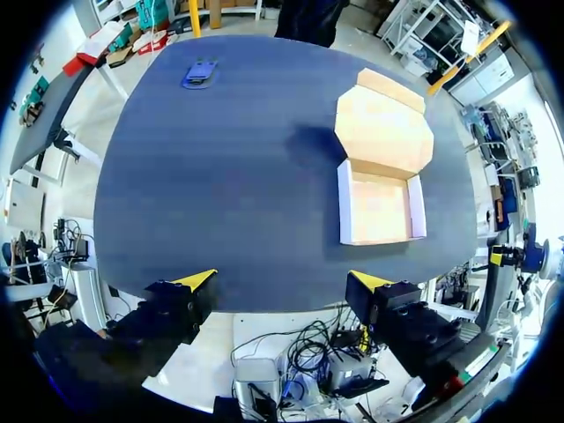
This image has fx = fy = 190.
Q1. What's the z-distance of the point at (369,267) from the camera, in millimeters? Leave out the unit.
A1. 313

Q2. Depth estimate for the point at (339,167), please. Give it in millimeters. Leave out the unit.
A2. 323

Q3. How far does the point at (397,94) lie from the point of view of this shot, in millimeters? Leave out the unit.
A3. 264

Q4. How far away does the point at (194,73) sit from the point where this was shot, in millimeters? Leave out the unit.
A4. 303

Q5. What's the spatial distance between the point at (369,267) and the point at (194,73), in millimeters? Leave out the unit.
A5. 552

Q6. Kindly provide the distance between the point at (397,94) and the point at (149,188). Give it in millimeters. Leave out the unit.
A6. 499

